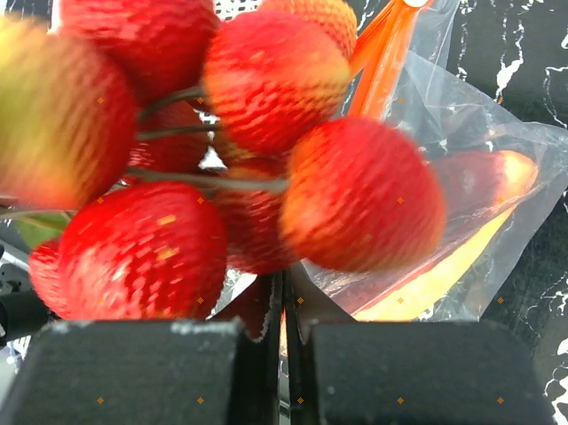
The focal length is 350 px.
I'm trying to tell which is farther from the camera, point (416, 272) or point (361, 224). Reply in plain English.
Looks like point (416, 272).
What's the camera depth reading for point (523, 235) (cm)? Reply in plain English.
Depth: 30.4 cm.
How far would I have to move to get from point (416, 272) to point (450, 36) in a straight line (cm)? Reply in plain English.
22.9 cm or so.
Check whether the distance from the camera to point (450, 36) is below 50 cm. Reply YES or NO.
YES
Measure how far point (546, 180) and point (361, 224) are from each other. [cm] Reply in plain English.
30.2 cm or so.
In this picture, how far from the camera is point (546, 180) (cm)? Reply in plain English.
Looks like 29.1 cm.
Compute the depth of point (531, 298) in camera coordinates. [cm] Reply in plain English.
Roughly 30.2 cm.
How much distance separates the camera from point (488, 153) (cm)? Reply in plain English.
Looks like 29.3 cm.
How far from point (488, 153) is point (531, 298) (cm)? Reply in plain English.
Best guess: 13.4 cm.
